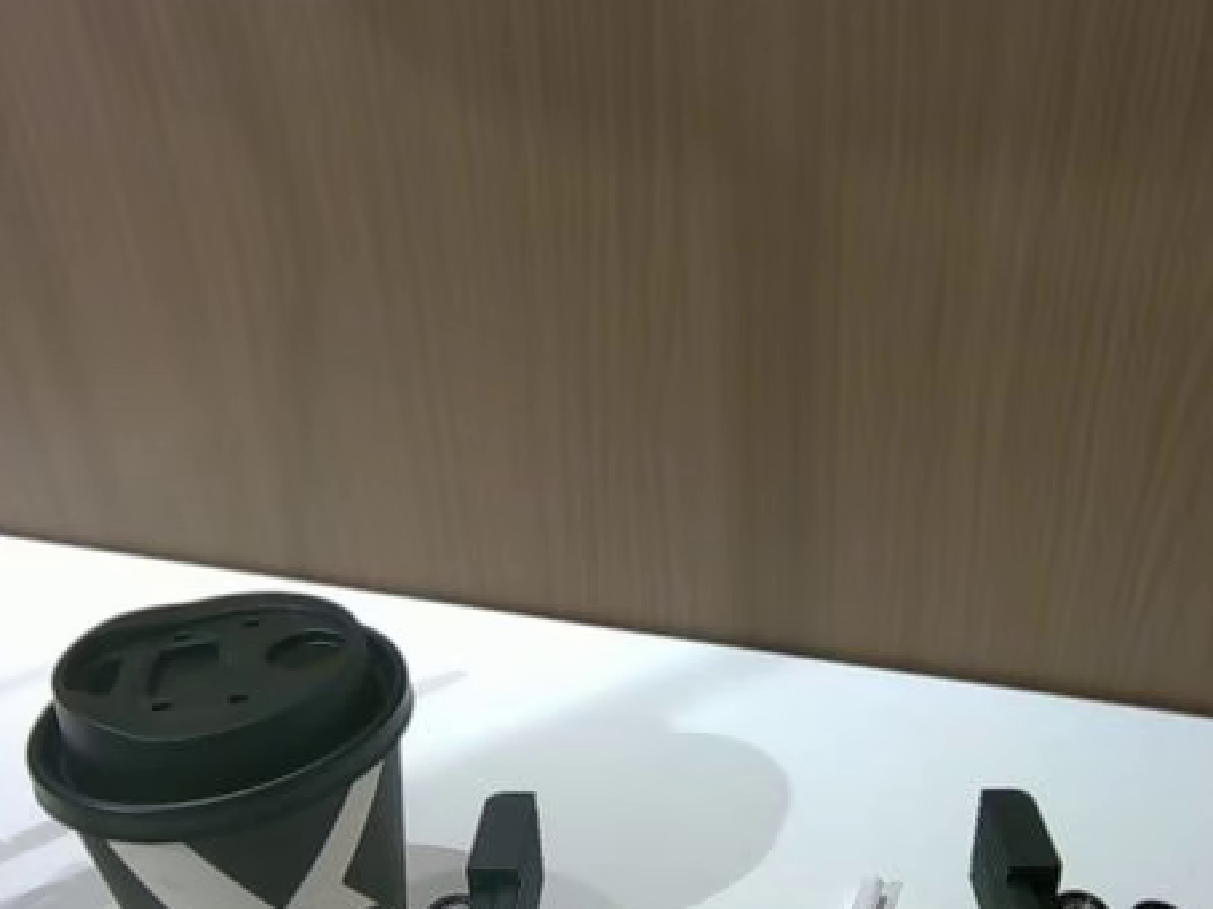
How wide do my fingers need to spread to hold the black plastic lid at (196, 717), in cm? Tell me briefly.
The breadth of the black plastic lid at (196, 717) is about 8.9 cm.

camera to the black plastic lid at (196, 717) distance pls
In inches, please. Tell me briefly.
The camera is separated from the black plastic lid at (196, 717) by 9.3 in.

